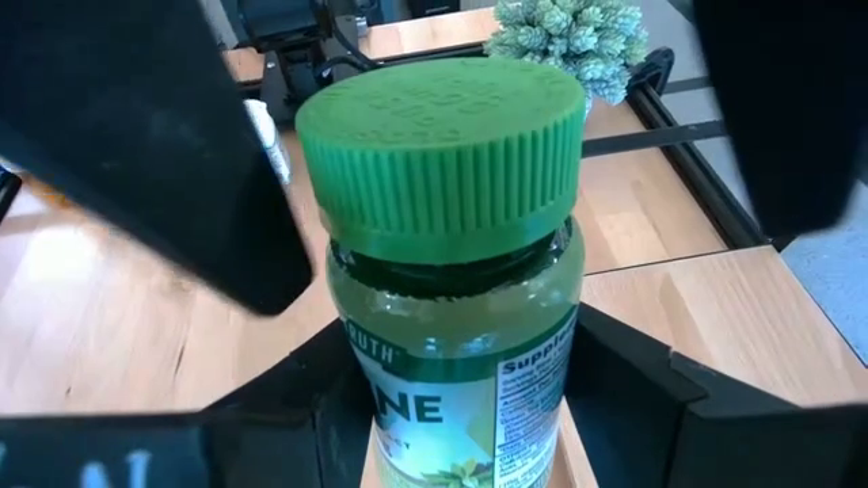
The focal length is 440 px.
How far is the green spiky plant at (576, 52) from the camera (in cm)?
39.8
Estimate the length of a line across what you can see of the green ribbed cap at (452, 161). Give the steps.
True span ~ 3.8 cm
Opposite edges: (310, 177), (579, 147)
Span in pixels = sqrt((579 - 310)**2 + (177 - 147)**2) = 271 px
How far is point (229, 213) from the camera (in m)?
0.063
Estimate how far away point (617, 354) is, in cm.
7.5
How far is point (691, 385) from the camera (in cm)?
6.3
